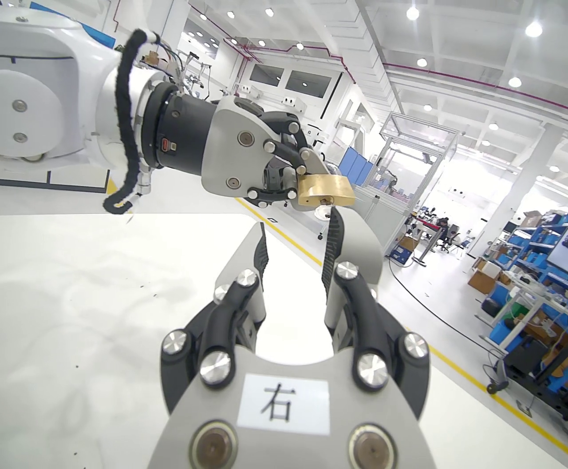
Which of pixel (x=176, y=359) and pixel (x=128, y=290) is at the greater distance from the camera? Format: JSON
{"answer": "pixel (x=128, y=290)"}
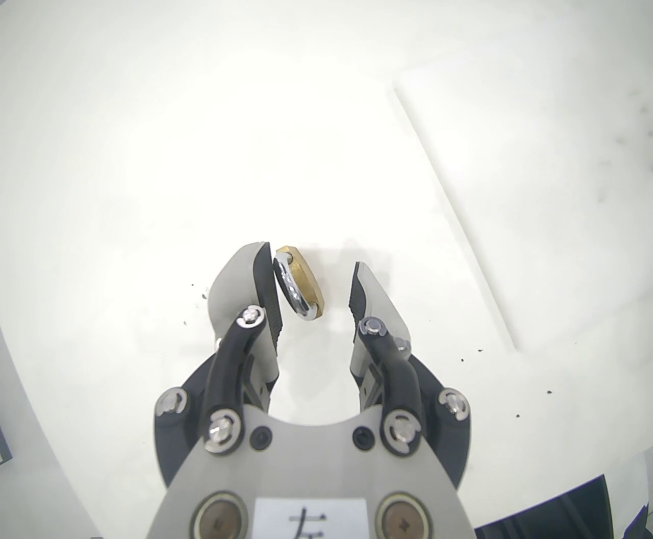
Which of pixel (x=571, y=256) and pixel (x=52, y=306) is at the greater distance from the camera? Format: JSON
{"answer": "pixel (x=52, y=306)"}
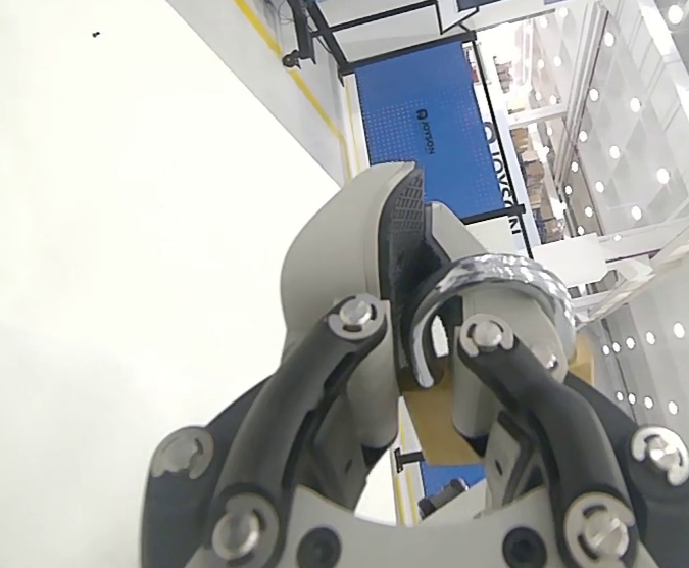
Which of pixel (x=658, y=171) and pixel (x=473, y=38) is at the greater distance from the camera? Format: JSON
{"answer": "pixel (x=658, y=171)"}
